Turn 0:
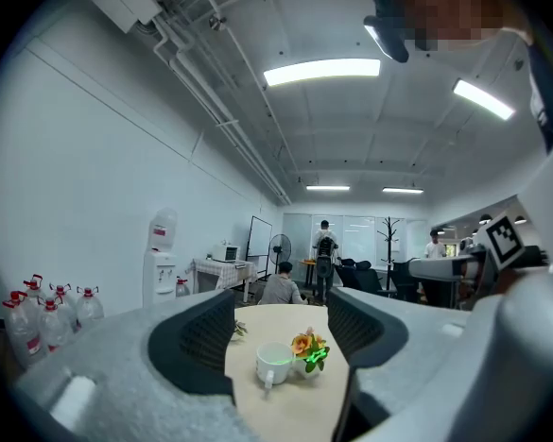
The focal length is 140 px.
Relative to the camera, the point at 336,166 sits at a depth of 382 centimeters.
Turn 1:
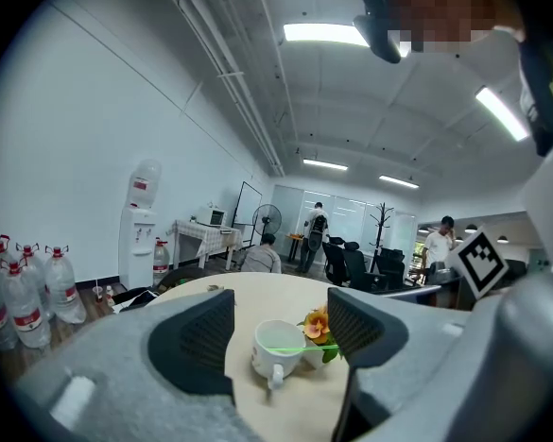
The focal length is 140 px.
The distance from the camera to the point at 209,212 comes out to 195 centimeters.
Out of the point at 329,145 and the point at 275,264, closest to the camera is the point at 275,264.
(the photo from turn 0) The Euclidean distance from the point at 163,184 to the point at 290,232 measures 410 centimeters.
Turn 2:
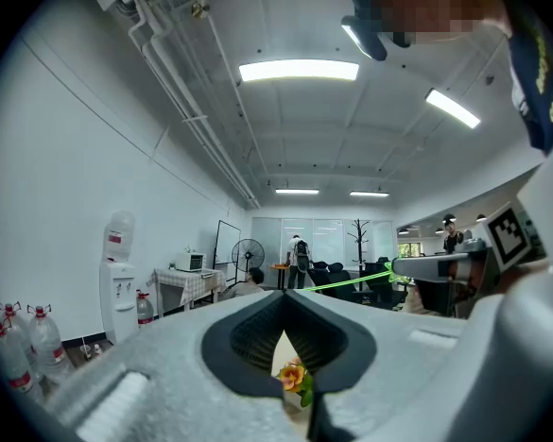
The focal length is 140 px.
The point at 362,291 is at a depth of 131 centimeters.
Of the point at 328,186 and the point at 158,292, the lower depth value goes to the point at 158,292.
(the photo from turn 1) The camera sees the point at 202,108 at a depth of 164 centimeters.
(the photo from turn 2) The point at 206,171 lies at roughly 271 centimeters from the camera.
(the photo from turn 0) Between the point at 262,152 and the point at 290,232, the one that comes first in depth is the point at 262,152.
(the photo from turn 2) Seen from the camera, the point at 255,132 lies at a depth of 281 centimeters.
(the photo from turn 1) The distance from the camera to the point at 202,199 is 221 centimeters.
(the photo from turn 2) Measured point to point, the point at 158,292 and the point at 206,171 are 231 centimeters apart.
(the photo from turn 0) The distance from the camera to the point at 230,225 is 279 centimeters.
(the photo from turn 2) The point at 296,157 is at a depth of 375 centimeters.
